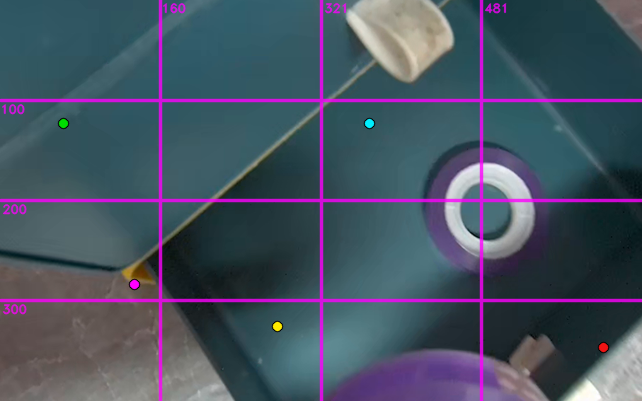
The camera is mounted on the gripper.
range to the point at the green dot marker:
74 millimetres
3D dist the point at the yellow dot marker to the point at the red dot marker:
125 millimetres
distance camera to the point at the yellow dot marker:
209 millimetres
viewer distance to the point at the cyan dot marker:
226 millimetres
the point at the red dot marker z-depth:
150 millimetres
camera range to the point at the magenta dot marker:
218 millimetres
